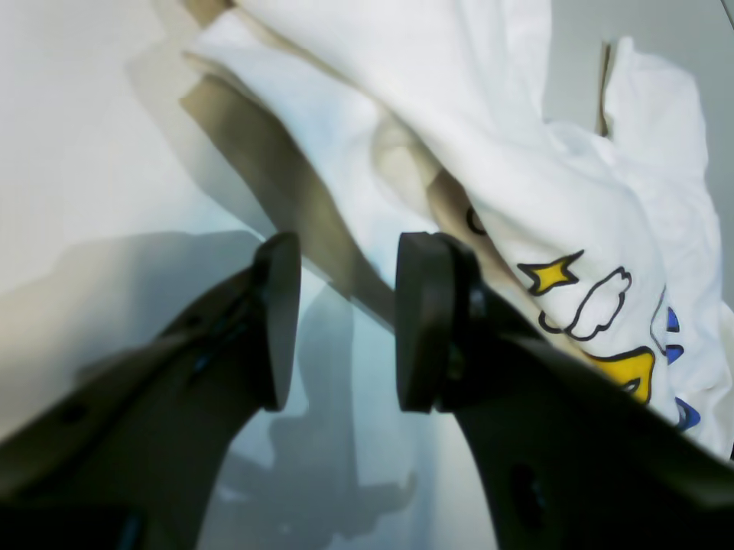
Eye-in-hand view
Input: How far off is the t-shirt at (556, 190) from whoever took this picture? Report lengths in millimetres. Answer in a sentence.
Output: The camera sees the t-shirt at (556, 190) at a depth of 165 mm.
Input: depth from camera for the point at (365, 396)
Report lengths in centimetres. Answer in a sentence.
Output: The point at (365, 396) is at a depth of 17.7 cm.
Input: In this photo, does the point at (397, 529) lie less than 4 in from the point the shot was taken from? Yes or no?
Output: no
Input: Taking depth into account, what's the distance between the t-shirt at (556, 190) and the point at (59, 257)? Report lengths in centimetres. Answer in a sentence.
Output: The straight-line distance between the t-shirt at (556, 190) and the point at (59, 257) is 17.4 cm.
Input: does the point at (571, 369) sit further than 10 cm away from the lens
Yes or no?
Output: no
